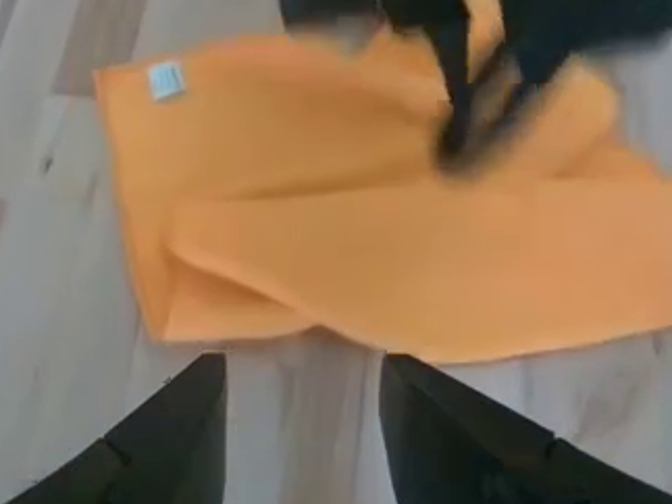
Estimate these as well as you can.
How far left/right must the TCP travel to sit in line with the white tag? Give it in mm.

57 mm to the left

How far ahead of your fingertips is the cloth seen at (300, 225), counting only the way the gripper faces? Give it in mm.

254 mm

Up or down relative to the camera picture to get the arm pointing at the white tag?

up

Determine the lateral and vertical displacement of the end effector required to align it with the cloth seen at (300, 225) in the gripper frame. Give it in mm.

22 mm to the right, 54 mm down

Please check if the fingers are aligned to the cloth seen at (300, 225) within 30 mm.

no

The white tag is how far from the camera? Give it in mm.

416 mm

